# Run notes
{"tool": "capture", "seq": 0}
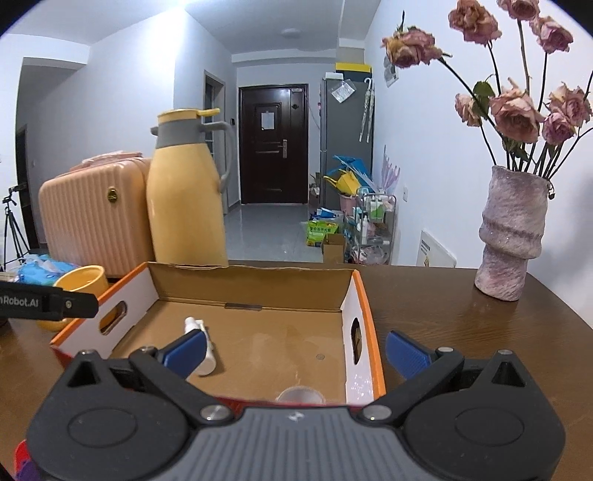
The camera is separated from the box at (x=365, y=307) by 0.28 meters.
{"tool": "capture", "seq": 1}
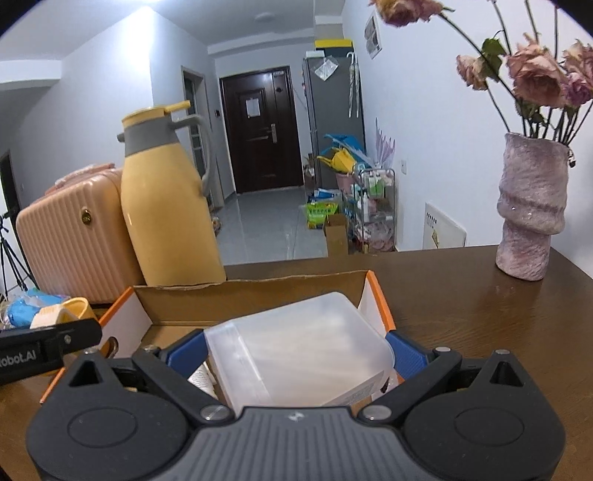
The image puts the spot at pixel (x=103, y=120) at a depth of 2.03 meters.
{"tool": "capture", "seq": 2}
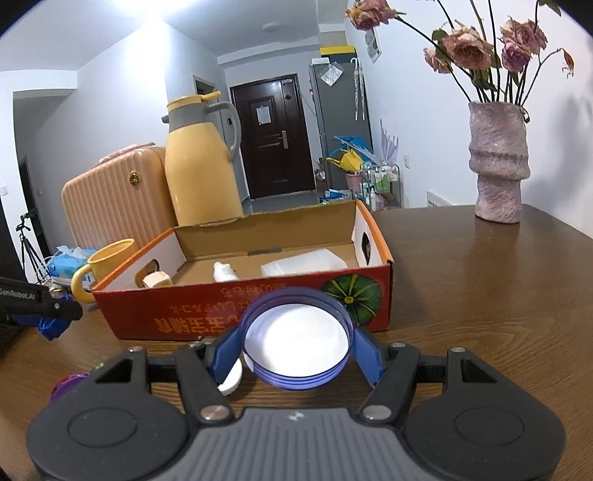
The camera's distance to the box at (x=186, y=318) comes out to 0.26 meters.
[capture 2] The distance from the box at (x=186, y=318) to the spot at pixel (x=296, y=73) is 4.79 meters.
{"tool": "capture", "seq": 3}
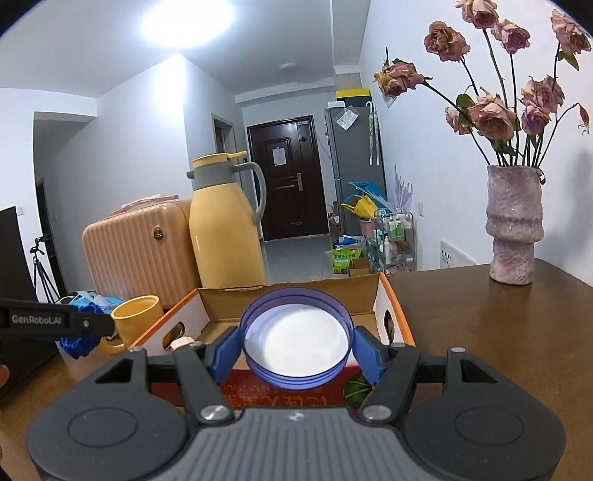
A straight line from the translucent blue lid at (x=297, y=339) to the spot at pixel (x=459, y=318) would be 0.36 meters long.
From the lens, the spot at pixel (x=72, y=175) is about 2.70 meters away.
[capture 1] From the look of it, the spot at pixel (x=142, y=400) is 0.05 meters from the camera.
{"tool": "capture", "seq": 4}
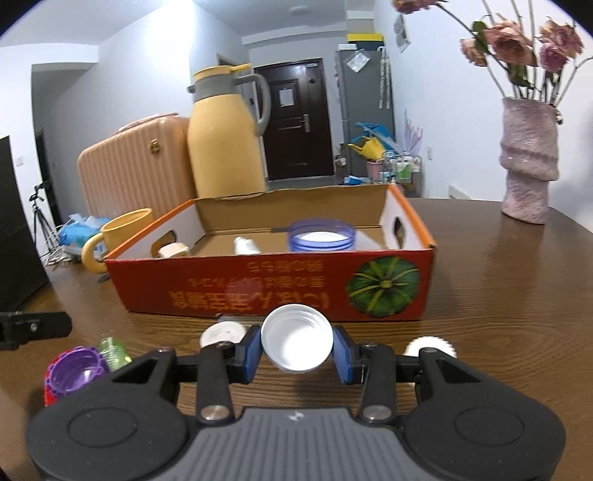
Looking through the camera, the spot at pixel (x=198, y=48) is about 2.16 meters away.
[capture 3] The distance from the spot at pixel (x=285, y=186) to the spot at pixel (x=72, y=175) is 3.49 meters.
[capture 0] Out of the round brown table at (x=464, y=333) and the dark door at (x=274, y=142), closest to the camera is the round brown table.
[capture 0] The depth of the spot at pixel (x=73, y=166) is 2.39 meters.
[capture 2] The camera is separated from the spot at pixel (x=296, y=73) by 3.75 meters.
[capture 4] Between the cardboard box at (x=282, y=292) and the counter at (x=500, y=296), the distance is 0.23 meters.
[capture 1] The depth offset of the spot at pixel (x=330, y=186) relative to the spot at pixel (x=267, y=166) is -1.52 meters.
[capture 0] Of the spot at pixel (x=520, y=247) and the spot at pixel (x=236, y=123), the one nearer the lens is the spot at pixel (x=520, y=247).
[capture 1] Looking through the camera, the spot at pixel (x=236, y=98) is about 3.86 meters away.
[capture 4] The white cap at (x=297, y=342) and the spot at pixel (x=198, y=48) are 3.36 meters apart.
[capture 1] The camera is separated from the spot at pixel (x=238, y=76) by 3.66 meters.
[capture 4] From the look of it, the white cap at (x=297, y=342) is 0.14 meters from the camera.
